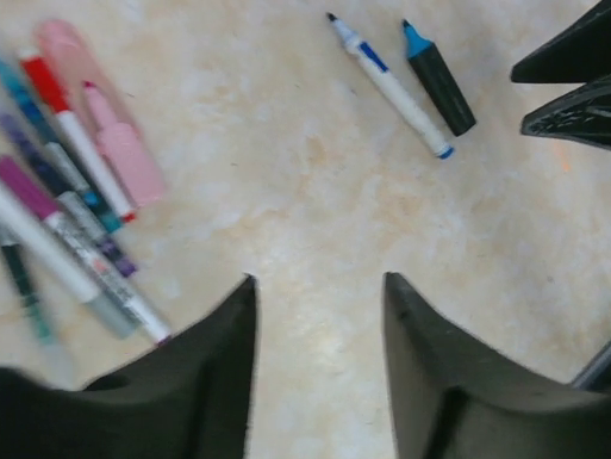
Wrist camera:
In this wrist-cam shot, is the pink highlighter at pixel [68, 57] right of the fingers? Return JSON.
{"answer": false}
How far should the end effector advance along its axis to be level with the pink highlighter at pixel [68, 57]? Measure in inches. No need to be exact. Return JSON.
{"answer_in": 7}
